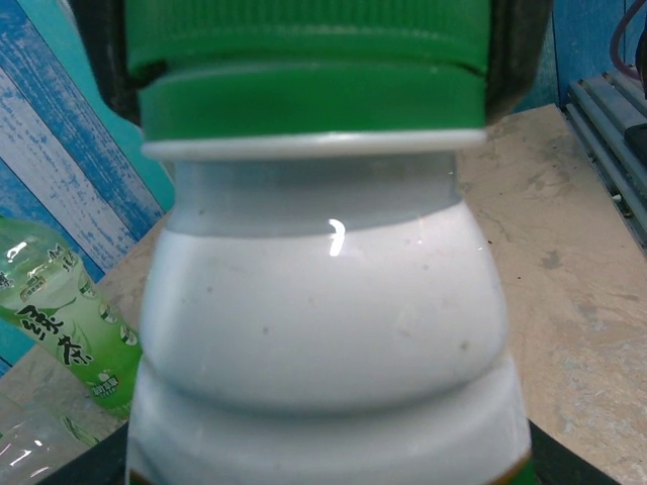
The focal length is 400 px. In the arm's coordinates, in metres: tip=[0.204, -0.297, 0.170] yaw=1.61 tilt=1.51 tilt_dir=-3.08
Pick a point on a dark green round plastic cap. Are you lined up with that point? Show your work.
Dark green round plastic cap: at (250, 68)
Going straight down, the gripper lands at: (327, 379)
Gap right in the image ≈ 0.017 m (measured in the arm's xy plane; from this camera angle, the point appears left of the landing spot)
Gap up in the image ≈ -0.004 m
Image right, in the arm's axes = (cos(yaw), sin(yaw)) = (cos(1.61), sin(1.61)) = (-0.039, 0.999)
Image up, in the arm's axes = (-sin(yaw), cos(yaw)) = (-0.999, -0.039)
Move = gap right × image right + gap up × image up = 0.017 × (-0.039, 0.999) + (-0.004) × (-0.999, -0.039) = (0.003, 0.017) m
New position = tip + move = (0.204, -0.297) + (0.003, 0.017) = (0.207, -0.280) m
Distance to move = √(0.003² + 0.017²) = 0.017 m
Lined up (within 0.02 m)? 0.017 < 0.02, so yes
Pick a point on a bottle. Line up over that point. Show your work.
Bottle: at (51, 298)
Going straight down, the gripper lands at: (327, 379)
Gap right in the image ≈ -0.229 m
Gap up in the image ≈ 0.160 m
Image right, in the arm's axes = (cos(yaw), sin(yaw)) = (cos(1.61), sin(1.61)) = (-0.039, 0.999)
Image up, in the arm's axes = (-sin(yaw), cos(yaw)) = (-0.999, -0.039)
Move = gap right × image right + gap up × image up = -0.229 × (-0.039, 0.999) + 0.160 × (-0.999, -0.039) = (-0.151, -0.235) m
New position = tip + move = (0.204, -0.297) + (-0.151, -0.235) = (0.053, -0.532) m
Distance to move = √((-0.151)² + (-0.235)²) = 0.279 m
Lined up before the move (within 0.02 m)? 0.279 ≥ 0.02, so no
